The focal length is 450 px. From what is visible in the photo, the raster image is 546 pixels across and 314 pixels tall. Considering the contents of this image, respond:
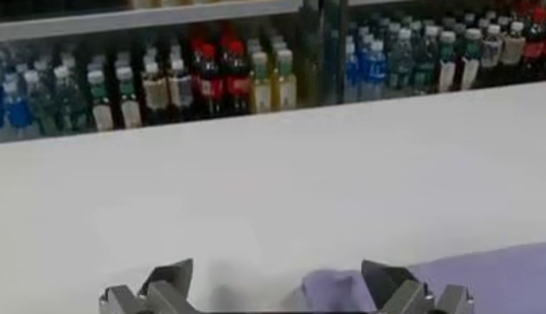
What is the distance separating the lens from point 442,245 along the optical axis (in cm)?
27.1

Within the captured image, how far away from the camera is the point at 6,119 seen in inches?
44.54

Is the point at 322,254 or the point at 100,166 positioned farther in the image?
the point at 100,166

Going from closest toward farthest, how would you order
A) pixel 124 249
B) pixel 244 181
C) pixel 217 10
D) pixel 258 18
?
pixel 124 249 < pixel 244 181 < pixel 217 10 < pixel 258 18

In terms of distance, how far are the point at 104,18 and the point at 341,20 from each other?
567 millimetres

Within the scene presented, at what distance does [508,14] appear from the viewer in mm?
1442

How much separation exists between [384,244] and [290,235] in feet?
0.19

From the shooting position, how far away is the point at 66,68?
1.11 metres

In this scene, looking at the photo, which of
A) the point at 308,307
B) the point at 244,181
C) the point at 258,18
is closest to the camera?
the point at 308,307

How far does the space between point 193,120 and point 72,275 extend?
100.9 cm

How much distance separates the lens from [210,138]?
37.9 centimetres

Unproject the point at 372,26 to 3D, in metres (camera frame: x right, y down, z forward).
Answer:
(0.303, -0.399, 1.383)

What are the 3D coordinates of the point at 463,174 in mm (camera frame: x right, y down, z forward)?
(138, 13, 331)

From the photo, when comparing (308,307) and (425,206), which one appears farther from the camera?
(425,206)

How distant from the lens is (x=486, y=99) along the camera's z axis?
1.394ft

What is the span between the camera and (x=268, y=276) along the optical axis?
25.1 cm

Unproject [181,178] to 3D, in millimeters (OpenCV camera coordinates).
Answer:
(-69, 16, 331)

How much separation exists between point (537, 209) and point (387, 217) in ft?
0.32

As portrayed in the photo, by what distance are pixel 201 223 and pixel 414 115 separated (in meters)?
0.22

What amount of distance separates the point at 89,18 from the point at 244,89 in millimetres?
430

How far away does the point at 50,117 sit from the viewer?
113.8 centimetres

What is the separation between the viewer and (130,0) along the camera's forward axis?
1.06 m

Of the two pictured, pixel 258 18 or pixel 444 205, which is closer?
pixel 444 205
